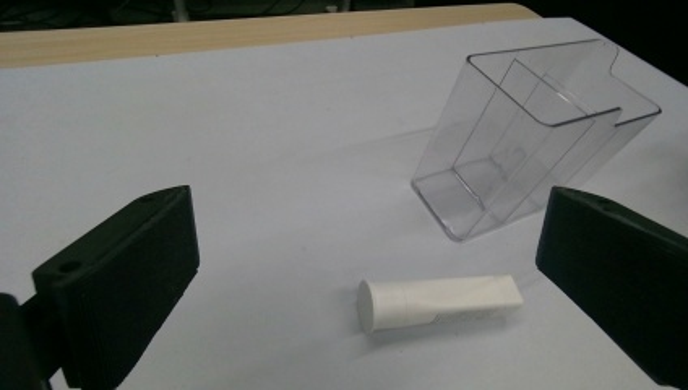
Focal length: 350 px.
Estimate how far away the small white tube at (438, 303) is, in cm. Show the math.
Physical span ≈ 9.2 cm
Endpoints: (357, 306), (522, 300)
Span in pixels = √((522 − 357)² + (306 − 300)²) = 165 px
Distance = focal length × physical span ÷ span in pixels = 350 × 9.2 ÷ 165 = 19.5 cm
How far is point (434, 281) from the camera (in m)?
0.19
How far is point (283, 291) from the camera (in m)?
0.19
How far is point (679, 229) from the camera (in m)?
0.29
